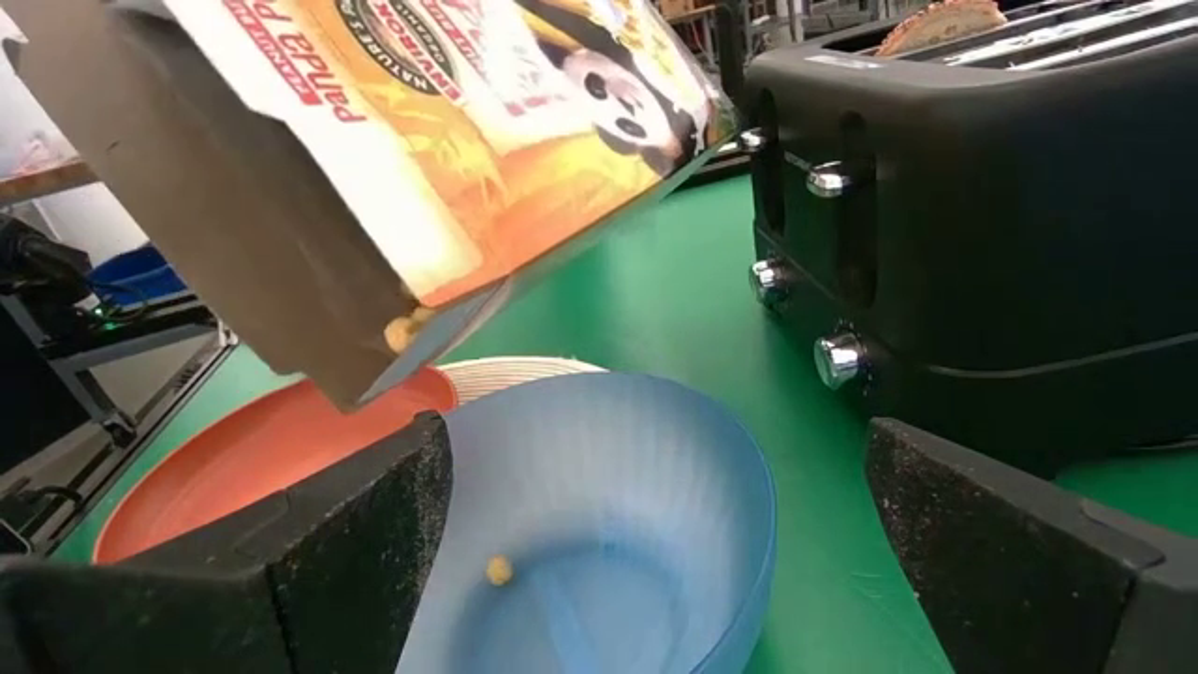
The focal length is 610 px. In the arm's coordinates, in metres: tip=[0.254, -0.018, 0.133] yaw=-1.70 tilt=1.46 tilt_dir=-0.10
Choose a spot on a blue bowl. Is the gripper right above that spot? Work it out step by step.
Blue bowl: at (599, 515)
Where the gripper would land: below the picture
Error right in the picture: about -0.038 m
Error up in the picture: about 0.119 m
Picture right, in the arm's axes = (cos(yaw), sin(yaw)) = (cos(-1.70), sin(-1.70)) = (-0.129, -0.992)
Picture up, in the arm's axes = (-sin(yaw), cos(yaw)) = (0.992, -0.129)
Move = error right * picture right + error up * picture up = -0.038 * (-0.129, -0.992) + 0.119 * (0.992, -0.129) = (0.123, 0.022) m
Target = tip + move = (0.254, -0.018) + (0.123, 0.022) = (0.377, 0.004) m
Distance to move = sqrt(0.123^2 + 0.022^2) = 0.125 m
Lined up (within 0.02 m)? 0.125 >= 0.02, so no
